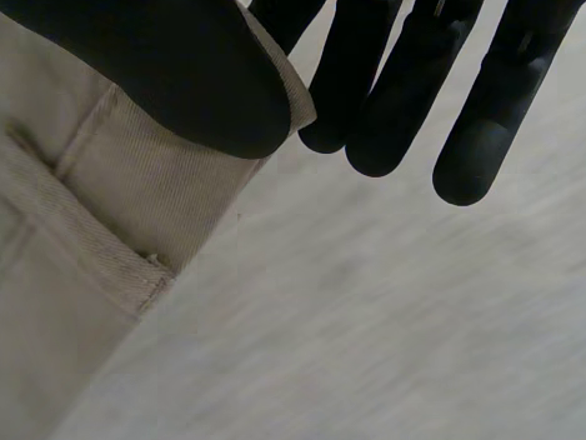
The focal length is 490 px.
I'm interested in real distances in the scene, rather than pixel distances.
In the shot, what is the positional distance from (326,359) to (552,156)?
0.350 m

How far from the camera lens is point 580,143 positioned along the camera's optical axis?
565mm

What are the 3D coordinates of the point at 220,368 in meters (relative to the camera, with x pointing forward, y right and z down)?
(0.517, -0.073, 0.151)

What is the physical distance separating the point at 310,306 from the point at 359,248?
0.082 m

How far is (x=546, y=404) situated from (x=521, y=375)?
3.7 cm

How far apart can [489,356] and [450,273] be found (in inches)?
3.71

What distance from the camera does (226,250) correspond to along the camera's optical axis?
0.542 meters

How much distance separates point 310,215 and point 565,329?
30.0cm

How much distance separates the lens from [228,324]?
0.525m

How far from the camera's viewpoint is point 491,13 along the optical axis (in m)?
0.605

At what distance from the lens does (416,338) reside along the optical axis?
52.1cm

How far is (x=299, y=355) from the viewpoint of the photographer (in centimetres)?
51.8

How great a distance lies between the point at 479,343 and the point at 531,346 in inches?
2.22

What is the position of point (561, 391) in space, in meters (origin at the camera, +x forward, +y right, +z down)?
(0.508, 0.279, 0.178)

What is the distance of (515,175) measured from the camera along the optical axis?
0.557 meters

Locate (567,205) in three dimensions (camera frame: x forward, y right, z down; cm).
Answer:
(55.0, 31.6, -1.6)

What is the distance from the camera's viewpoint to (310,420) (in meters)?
0.505

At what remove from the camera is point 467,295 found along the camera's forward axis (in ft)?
1.738
